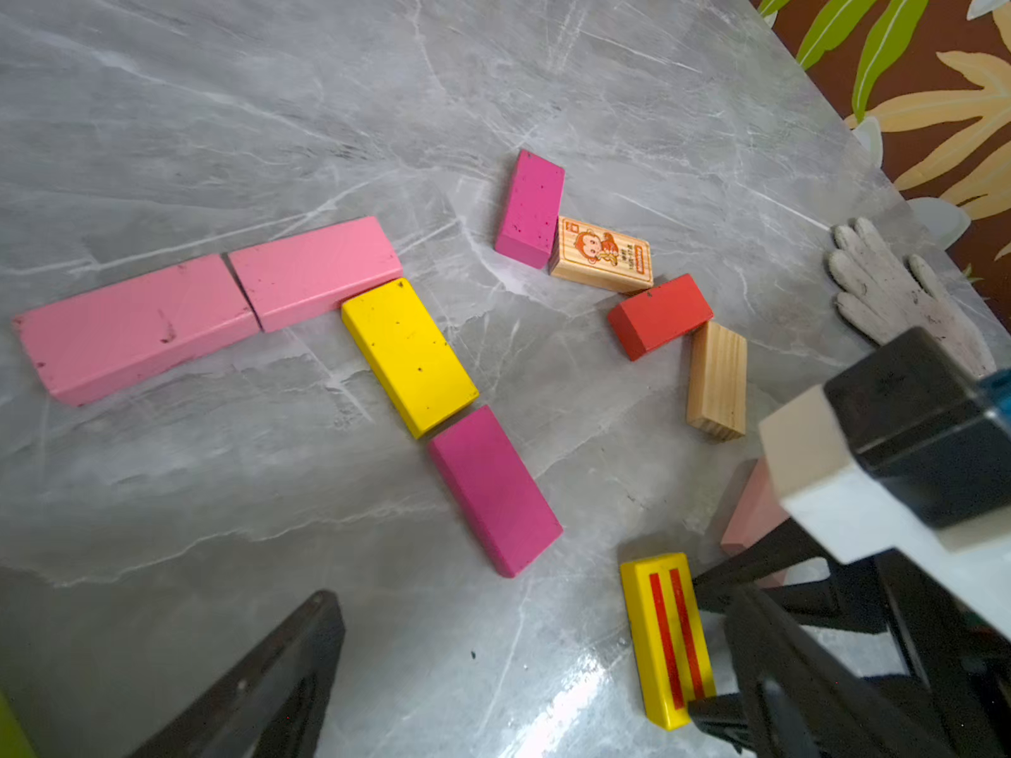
Estimate the magenta block @ (493, 487)'s real width, not how big it looks in the image. Maybe 3.0 cm.
Estimate the yellow block @ (407, 355)'s real width, not how big it looks in the image. Maybe 3.2 cm.
What's the camera depth reading for the magenta block @ (493, 487)? Roughly 17.2 cm from the viewpoint.
Estimate the actual length of the magenta block @ (493, 487). close to 6.0 cm
What's the z-distance of the yellow block @ (407, 355) from the camera? 17.7 cm.
